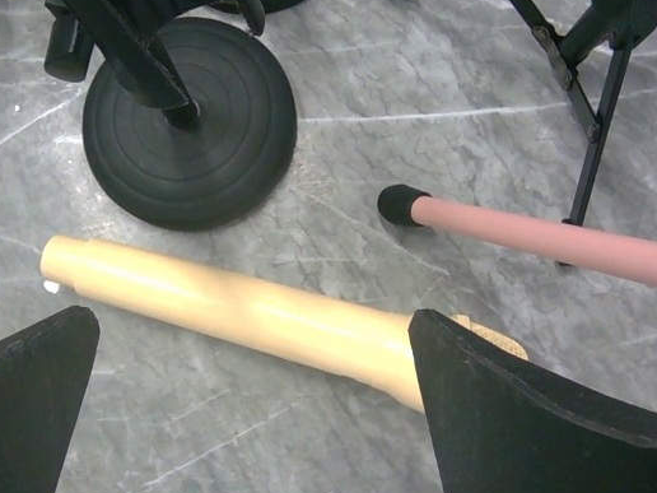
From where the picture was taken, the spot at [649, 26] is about twenty-two centimetres away.
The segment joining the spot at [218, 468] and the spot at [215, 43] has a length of twenty-two centimetres.
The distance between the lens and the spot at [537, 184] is thirty centimetres.
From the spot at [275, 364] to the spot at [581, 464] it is twenty-two centimetres.
